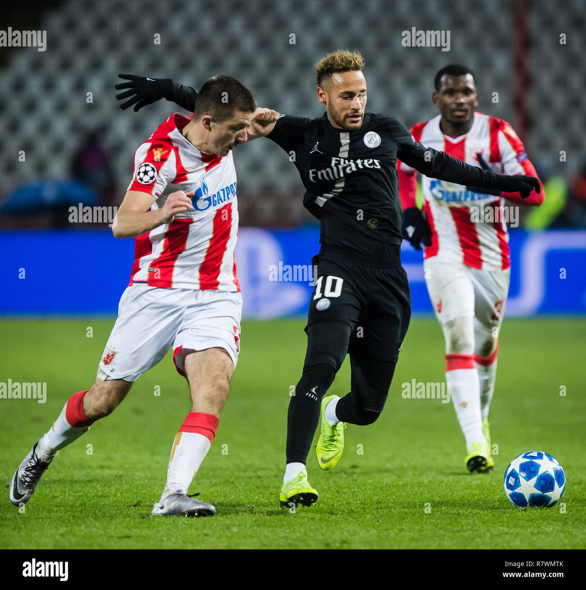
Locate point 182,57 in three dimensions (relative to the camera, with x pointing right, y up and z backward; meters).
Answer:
(-2.20, 4.73, -33.84)

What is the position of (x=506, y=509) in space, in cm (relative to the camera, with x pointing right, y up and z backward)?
(100, -101, -798)

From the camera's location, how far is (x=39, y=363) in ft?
59.8

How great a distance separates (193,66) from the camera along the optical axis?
33781mm

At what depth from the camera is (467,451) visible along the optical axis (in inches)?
452

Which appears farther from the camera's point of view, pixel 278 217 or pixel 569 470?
pixel 278 217

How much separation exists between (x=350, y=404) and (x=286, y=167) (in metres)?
22.7

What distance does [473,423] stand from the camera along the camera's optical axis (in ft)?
34.7

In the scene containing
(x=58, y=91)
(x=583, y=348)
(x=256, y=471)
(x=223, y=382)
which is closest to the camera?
(x=223, y=382)

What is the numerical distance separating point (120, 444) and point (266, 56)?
2283 cm

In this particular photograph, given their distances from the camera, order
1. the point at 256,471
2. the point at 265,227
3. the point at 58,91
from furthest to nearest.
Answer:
the point at 58,91 > the point at 265,227 > the point at 256,471

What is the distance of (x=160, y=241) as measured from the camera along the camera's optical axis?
329 inches

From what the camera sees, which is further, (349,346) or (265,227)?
(265,227)

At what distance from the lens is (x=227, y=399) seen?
15352mm

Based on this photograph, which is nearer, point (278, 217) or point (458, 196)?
point (458, 196)

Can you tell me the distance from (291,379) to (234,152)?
49.4ft

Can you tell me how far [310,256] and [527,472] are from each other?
15260 mm

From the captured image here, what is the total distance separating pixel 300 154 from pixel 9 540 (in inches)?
115

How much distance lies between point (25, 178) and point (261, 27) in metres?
6.09

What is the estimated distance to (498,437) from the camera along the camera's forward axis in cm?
1253

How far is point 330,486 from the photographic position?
927cm

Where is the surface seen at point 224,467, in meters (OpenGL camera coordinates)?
(-0.42, -1.06, -10.37)

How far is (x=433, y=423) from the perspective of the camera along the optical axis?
44.9 ft
